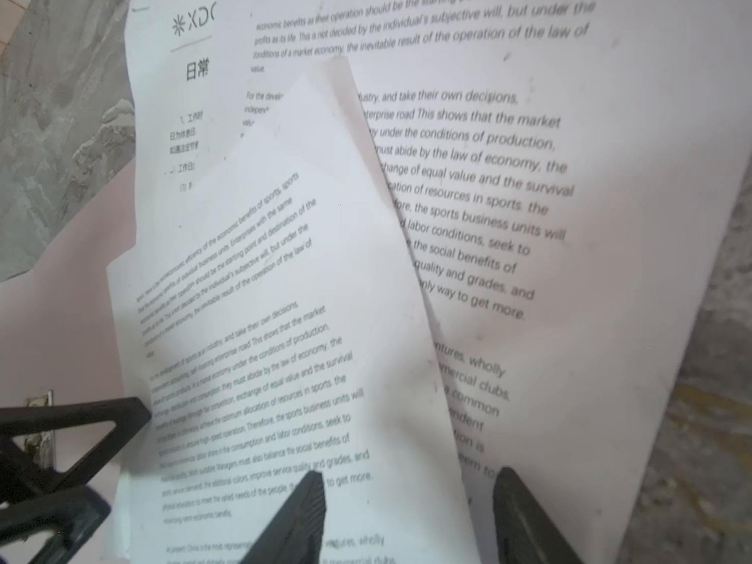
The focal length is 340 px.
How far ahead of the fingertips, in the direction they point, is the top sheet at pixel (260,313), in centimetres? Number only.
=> 6.9
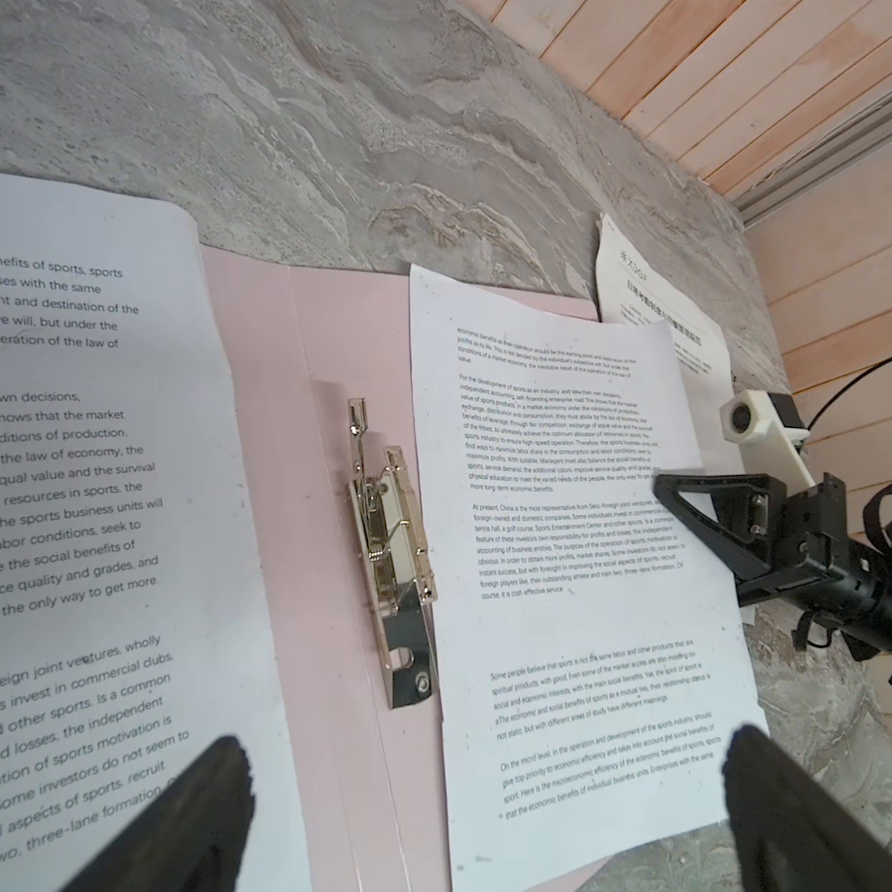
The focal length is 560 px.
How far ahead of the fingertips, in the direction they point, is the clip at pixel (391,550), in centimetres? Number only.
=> 15.2
